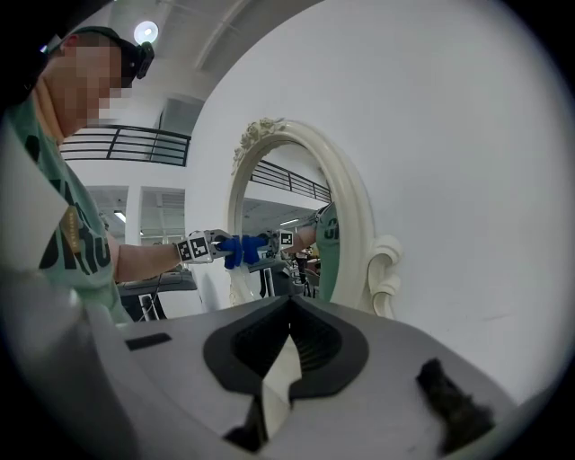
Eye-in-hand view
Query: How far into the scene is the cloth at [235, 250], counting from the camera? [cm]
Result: about 46.6 centimeters
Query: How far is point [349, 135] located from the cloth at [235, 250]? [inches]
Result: about 18.6 inches
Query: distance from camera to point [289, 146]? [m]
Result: about 0.348 meters
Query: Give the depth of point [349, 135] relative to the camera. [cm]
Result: about 22.6 centimeters
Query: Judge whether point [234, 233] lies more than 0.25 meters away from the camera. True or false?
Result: true
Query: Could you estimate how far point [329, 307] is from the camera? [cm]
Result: about 8.5 centimeters
